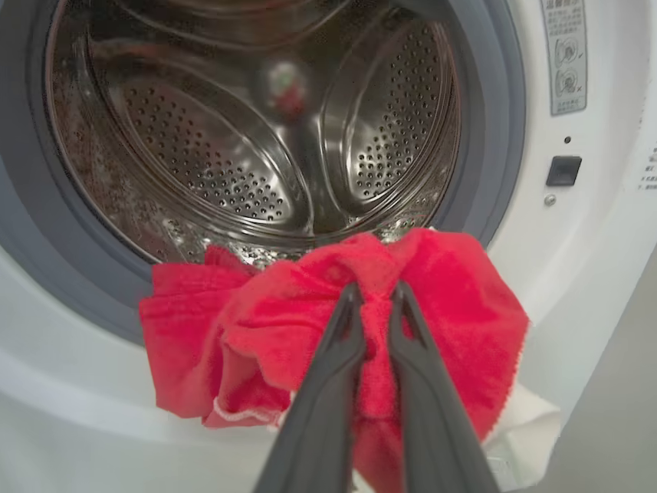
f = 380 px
Pixel 583,122 is it farther from camera than pixel 362,161? Reply YES or NO.

NO

is pixel 100,36 nearer to camera compared to pixel 157,467
Reply YES or NO.

NO

What is the Euclidean distance between pixel 583,122 and pixel 422,158? Say it as you would aloud.

three hundred fifty-four millimetres

Which is closer to the camera if you compare pixel 422,158 and pixel 259,439?

pixel 259,439

How far from the camera would you say pixel 418,175 is? Say it as you would aloud.

five hundred eighty-four millimetres

how far away is pixel 157,467 from pixel 100,36
Say it as you would aloud.

four hundred ninety-nine millimetres

